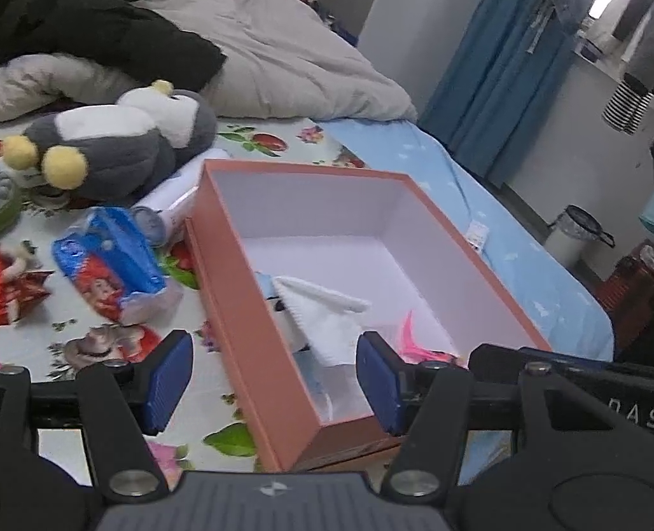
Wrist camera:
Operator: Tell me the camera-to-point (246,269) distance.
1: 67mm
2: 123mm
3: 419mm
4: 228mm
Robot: 3
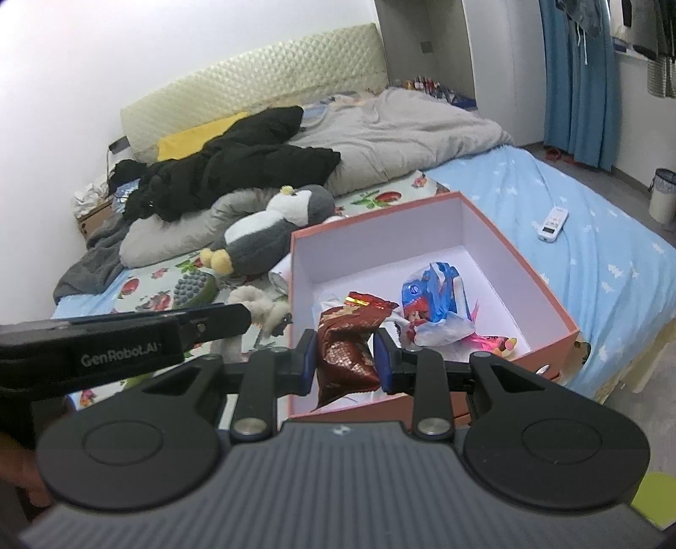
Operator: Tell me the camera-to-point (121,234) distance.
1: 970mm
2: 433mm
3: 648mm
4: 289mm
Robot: 1
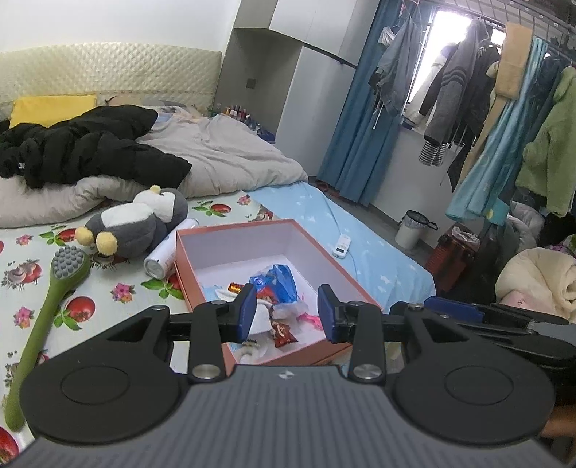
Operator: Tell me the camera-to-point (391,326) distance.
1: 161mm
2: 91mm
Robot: 2
